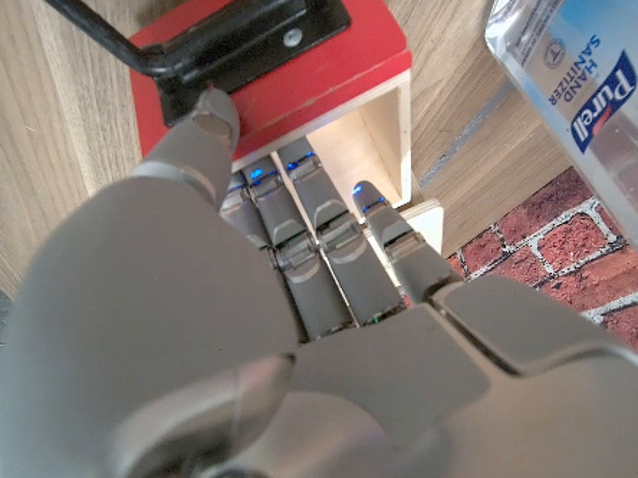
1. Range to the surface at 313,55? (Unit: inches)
5.3in.
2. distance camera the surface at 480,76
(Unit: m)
0.292m.
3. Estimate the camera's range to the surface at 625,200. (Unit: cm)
17.2cm.
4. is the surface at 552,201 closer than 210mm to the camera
No.
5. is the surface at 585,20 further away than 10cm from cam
Yes.
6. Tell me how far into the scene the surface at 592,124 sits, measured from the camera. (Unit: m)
0.180m.
